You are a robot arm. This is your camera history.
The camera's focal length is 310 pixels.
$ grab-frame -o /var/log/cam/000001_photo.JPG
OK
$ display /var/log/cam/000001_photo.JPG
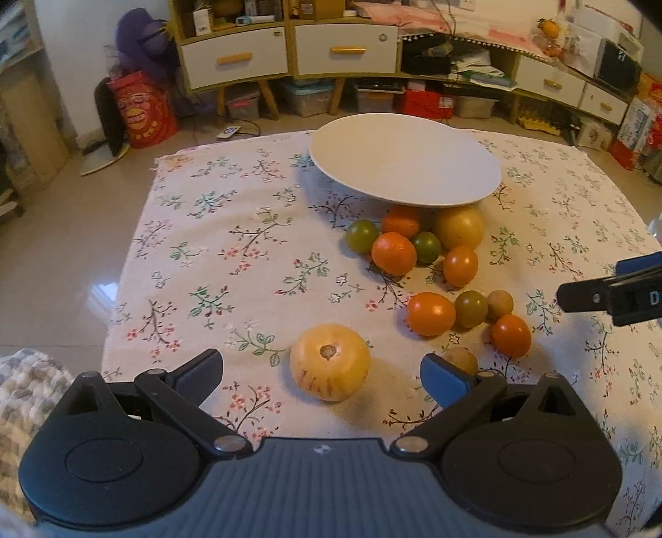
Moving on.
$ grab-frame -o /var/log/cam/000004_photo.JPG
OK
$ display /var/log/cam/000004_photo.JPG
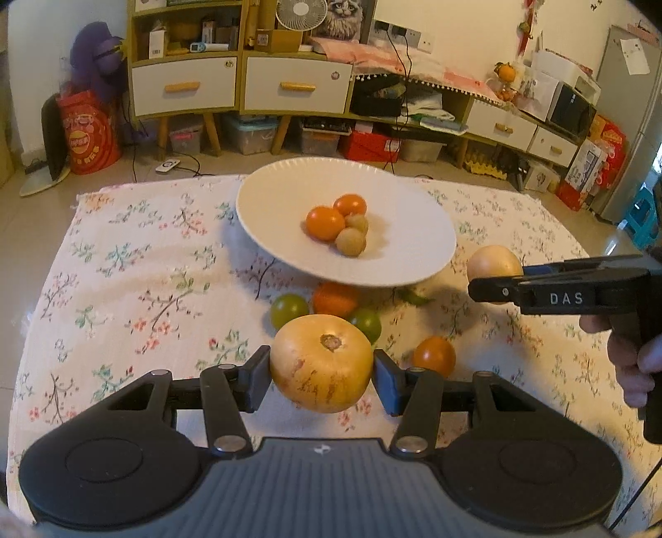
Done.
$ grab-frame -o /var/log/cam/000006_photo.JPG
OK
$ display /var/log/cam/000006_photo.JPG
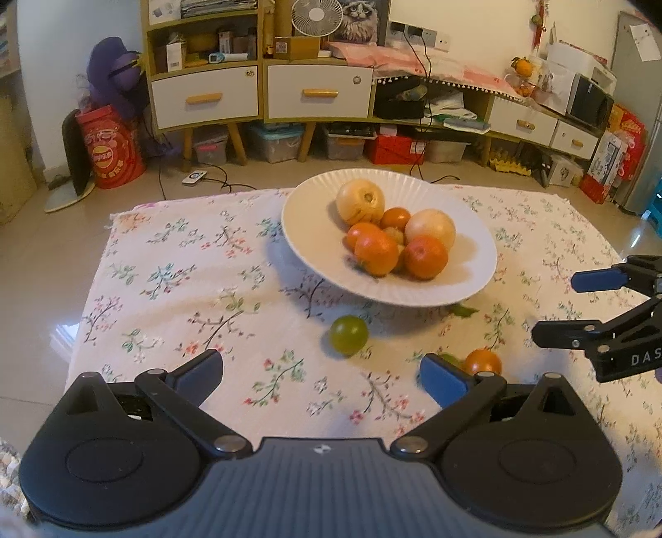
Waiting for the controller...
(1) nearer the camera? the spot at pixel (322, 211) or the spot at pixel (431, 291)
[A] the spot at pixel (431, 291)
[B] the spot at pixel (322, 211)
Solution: [A] the spot at pixel (431, 291)
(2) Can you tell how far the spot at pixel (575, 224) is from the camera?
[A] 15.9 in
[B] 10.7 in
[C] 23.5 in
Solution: [A] 15.9 in
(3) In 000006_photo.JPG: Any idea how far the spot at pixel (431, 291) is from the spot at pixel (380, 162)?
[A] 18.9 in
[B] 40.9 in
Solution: [B] 40.9 in
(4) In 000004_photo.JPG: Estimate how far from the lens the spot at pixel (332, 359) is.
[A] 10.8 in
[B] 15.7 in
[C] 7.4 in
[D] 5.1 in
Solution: [D] 5.1 in
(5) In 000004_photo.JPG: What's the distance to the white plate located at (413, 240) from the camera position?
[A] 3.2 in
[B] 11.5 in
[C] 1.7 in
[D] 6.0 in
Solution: [B] 11.5 in
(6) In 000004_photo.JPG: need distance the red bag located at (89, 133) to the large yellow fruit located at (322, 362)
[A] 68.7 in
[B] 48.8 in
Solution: [B] 48.8 in
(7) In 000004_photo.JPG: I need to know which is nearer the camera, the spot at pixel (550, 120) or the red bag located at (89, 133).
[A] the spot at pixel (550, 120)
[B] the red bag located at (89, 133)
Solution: [B] the red bag located at (89, 133)
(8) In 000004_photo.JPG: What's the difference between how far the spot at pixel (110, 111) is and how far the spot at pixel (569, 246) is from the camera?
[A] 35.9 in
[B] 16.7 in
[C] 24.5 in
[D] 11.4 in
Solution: [B] 16.7 in
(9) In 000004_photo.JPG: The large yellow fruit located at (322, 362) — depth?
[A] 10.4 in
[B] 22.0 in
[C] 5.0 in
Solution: [C] 5.0 in
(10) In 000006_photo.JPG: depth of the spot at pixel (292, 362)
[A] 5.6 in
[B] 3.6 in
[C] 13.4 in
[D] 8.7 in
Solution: [D] 8.7 in
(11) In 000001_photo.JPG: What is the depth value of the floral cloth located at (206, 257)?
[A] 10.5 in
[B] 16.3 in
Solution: [A] 10.5 in
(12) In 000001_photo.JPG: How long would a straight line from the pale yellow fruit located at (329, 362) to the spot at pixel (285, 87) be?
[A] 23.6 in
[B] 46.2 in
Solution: [B] 46.2 in
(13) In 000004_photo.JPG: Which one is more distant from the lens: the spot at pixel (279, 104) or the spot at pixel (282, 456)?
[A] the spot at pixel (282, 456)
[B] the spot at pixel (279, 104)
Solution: [B] the spot at pixel (279, 104)
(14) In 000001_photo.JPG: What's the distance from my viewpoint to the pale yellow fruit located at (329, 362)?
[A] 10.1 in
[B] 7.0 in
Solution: [B] 7.0 in
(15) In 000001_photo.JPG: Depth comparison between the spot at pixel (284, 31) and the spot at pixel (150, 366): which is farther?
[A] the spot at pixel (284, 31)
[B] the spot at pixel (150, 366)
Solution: [A] the spot at pixel (284, 31)
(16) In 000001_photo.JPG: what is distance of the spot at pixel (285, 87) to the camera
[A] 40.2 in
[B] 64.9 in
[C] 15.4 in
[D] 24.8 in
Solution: [A] 40.2 in
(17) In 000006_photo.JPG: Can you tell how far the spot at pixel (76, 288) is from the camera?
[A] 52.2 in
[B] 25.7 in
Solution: [B] 25.7 in
